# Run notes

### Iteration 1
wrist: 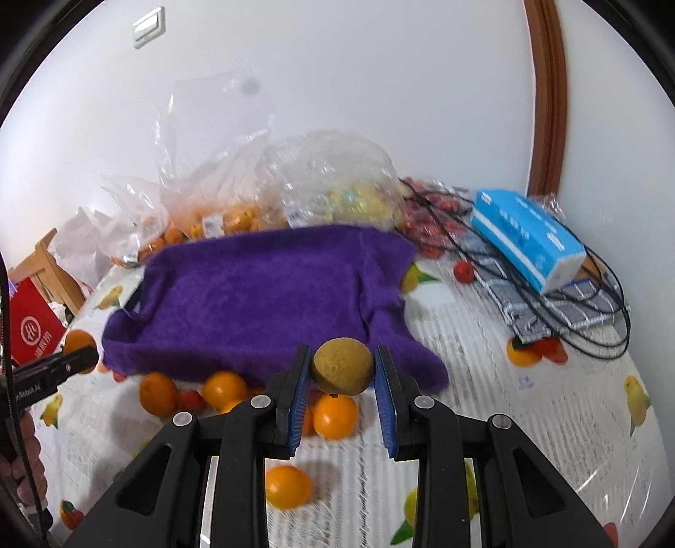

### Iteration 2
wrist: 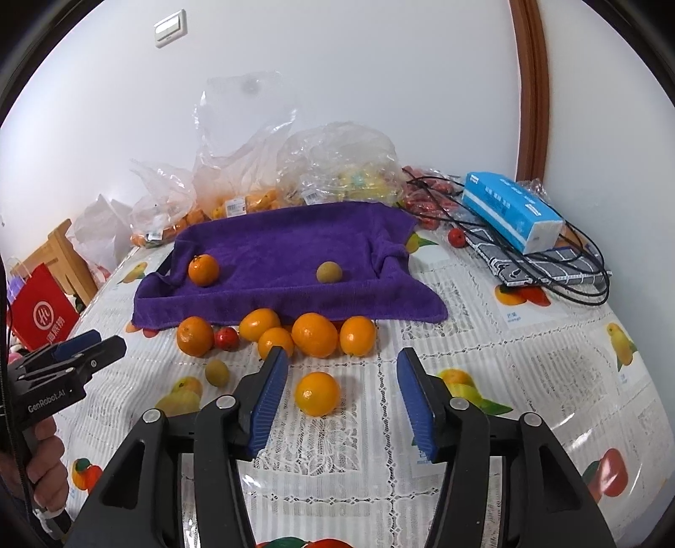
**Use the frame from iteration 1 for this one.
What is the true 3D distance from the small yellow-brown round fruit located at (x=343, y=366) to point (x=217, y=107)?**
48.7 cm


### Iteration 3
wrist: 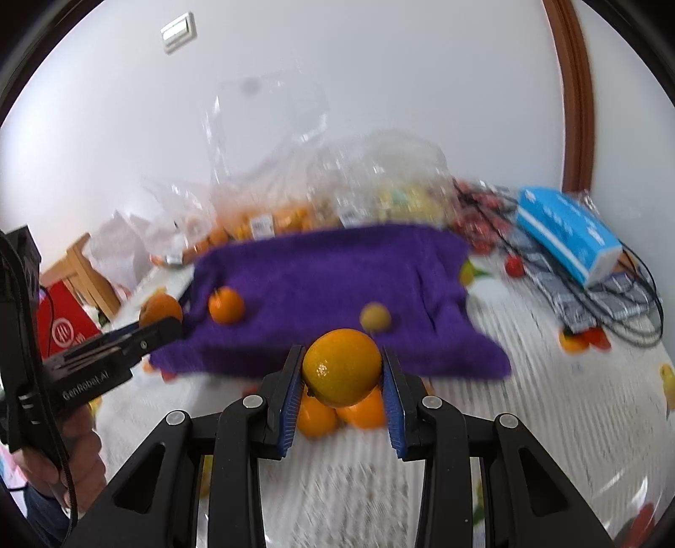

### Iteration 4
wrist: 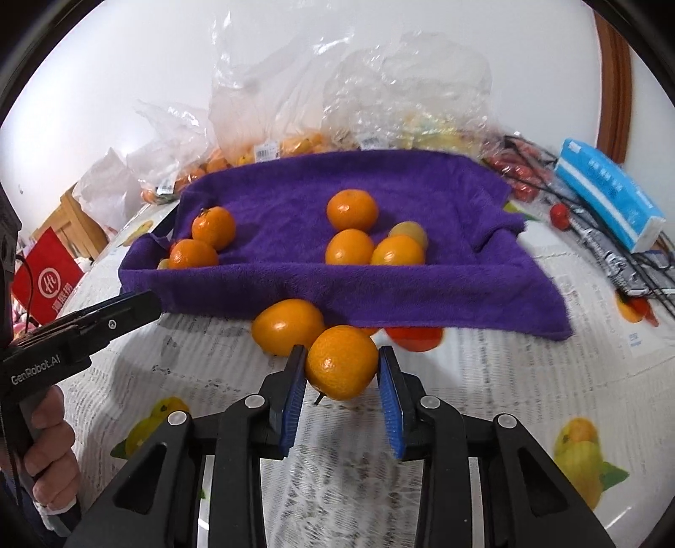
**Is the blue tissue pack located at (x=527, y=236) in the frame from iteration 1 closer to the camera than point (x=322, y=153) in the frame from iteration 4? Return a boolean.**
True

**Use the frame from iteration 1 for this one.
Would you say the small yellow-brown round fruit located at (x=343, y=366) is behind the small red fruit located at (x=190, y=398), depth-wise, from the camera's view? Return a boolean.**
False

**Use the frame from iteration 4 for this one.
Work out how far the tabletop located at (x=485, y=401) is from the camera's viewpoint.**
11.2 cm

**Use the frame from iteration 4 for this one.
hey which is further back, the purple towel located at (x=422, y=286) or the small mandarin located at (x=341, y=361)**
The purple towel

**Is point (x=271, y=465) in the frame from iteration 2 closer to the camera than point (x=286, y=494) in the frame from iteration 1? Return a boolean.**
False

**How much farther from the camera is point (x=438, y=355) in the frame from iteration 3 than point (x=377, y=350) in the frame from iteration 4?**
7.6 cm

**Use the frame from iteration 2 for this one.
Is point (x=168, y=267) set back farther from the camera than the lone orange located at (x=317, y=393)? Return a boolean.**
True

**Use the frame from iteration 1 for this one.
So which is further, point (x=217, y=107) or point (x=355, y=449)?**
Point (x=217, y=107)

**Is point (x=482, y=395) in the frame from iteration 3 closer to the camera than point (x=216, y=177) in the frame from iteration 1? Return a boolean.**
True

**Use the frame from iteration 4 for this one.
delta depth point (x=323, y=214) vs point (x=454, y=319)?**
10.3 cm

